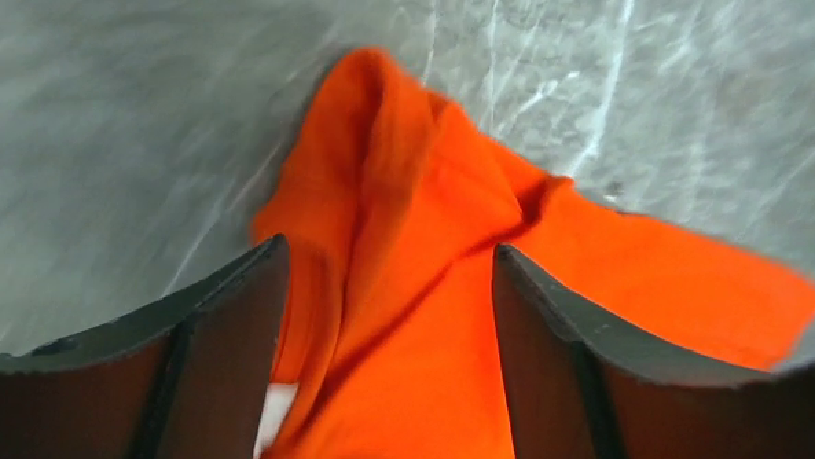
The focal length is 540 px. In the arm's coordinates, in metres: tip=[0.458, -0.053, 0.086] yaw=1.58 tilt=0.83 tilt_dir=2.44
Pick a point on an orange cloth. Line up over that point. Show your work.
Orange cloth: pixel (395, 201)
Going straight down, the gripper lands at: (306, 203)
Gap right in the picture ≈ 0.031 m
Gap up in the picture ≈ -0.002 m
Picture right, in the arm's axes = (cos(yaw), sin(yaw)) = (cos(1.58), sin(1.58)) = (-0.009, 1.000)
Picture up, in the arm's axes = (-sin(yaw), cos(yaw)) = (-1.000, -0.009)
Move = gap right × picture right + gap up × picture up = 0.031 × (-0.009, 1.000) + (-0.002) × (-1.000, -0.009) = (0.002, 0.031) m
Target = tip + move = (0.458, -0.053) + (0.002, 0.031) = (0.460, -0.022) m
Distance to move = √(0.002² + 0.031²) = 0.031 m
Lined up before moving (within 0.02 m)? 0.031 ≥ 0.02, so no
